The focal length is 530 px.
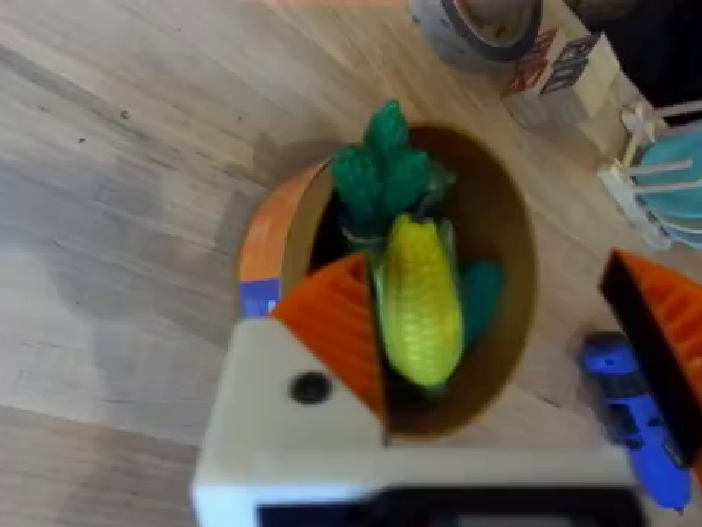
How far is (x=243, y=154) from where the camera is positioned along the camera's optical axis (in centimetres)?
29.5

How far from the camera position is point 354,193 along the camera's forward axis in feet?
0.635

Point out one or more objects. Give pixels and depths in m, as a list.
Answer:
- bucket (272,233): 0.228 m
- vegetable (421,299): 0.191 m

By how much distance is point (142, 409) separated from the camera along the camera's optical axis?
10.01 inches

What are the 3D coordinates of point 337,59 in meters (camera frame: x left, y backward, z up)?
(0.009, -0.336, 0.128)

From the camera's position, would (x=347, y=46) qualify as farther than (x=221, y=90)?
Yes

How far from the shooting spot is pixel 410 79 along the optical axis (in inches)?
14.61

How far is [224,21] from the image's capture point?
11.61 inches

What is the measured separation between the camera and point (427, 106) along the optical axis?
37.8 centimetres

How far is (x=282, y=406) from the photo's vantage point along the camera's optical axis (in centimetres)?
11.1

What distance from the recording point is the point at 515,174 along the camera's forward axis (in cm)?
42.8

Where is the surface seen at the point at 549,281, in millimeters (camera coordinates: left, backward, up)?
(-166, -443, -15)

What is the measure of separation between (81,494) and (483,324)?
204mm

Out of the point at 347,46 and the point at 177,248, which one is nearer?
the point at 177,248

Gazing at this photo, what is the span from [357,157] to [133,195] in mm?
130

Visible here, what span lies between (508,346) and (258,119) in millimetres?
184

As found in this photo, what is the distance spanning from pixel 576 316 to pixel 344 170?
350 millimetres

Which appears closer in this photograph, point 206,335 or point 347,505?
point 347,505
